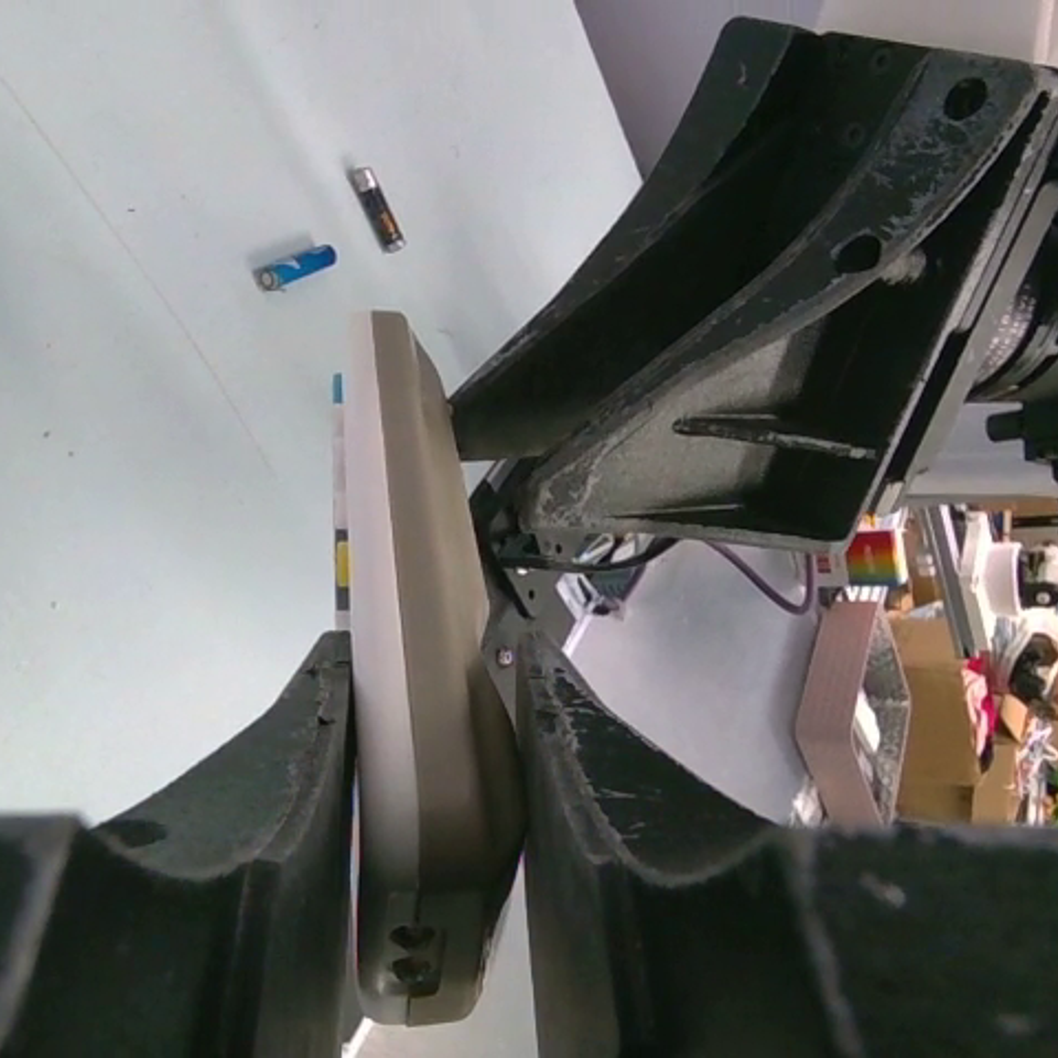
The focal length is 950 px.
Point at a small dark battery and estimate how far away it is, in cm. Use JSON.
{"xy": [364, 181], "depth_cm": 47.0}
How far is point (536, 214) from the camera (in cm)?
59.6
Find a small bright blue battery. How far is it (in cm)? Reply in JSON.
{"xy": [278, 274], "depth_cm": 42.1}
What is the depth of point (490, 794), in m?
0.108
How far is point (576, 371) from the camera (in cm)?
21.6
